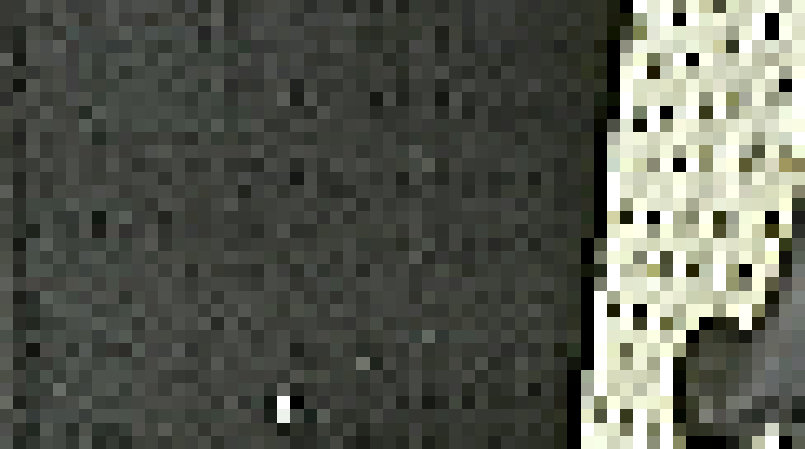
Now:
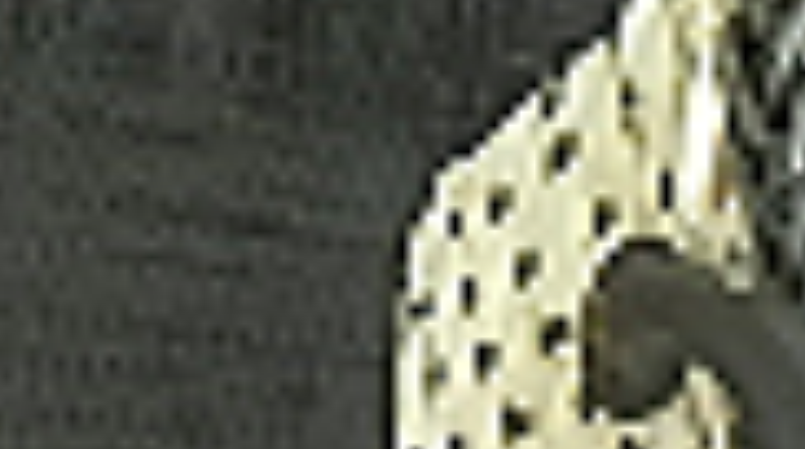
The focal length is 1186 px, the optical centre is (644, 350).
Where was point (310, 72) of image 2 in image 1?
out of view
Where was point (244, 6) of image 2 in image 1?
out of view
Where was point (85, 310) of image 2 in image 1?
[501, 24]
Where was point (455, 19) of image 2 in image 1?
out of view
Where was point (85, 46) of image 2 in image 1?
out of view
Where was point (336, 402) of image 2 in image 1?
out of view
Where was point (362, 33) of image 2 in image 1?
out of view
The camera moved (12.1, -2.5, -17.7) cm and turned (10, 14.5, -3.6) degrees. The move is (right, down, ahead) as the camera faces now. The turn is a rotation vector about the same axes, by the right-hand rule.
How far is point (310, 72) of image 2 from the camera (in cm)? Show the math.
Same point in image 1: out of view, so can't triangulate
Depth by eye: about 60.0 cm
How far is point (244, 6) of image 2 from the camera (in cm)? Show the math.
Same point in image 1: out of view, so can't triangulate
Depth by eye: about 58.5 cm
